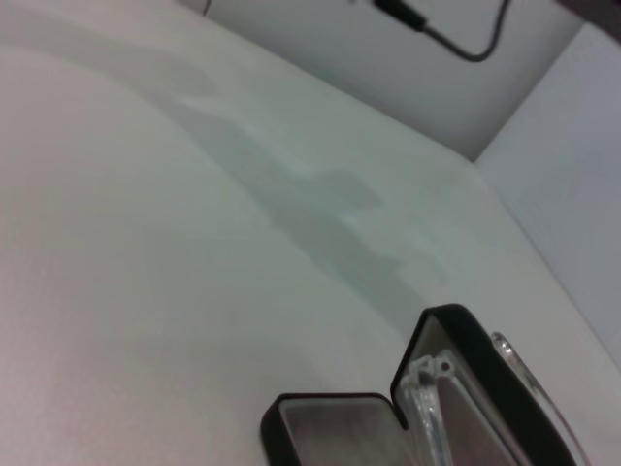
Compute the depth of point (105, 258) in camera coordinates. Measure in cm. The depth is 27.9 cm.
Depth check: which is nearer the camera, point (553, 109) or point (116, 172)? Point (116, 172) is closer to the camera.
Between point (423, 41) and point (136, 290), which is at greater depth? Point (423, 41) is further away.
